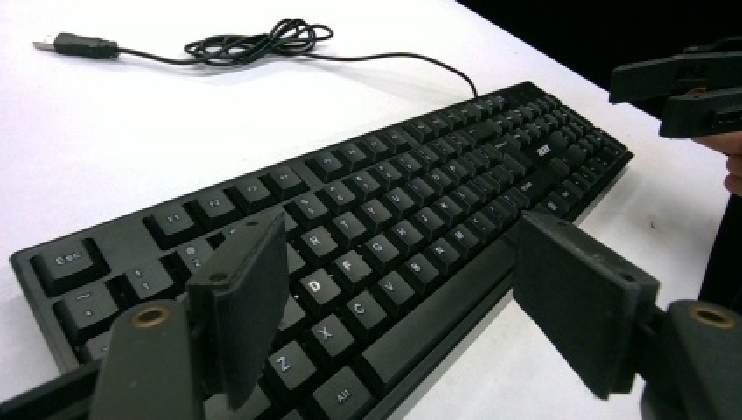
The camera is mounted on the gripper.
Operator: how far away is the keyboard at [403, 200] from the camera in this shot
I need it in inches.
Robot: 8
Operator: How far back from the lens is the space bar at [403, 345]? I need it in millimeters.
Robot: 155
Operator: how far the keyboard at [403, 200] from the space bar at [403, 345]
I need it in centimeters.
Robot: 8
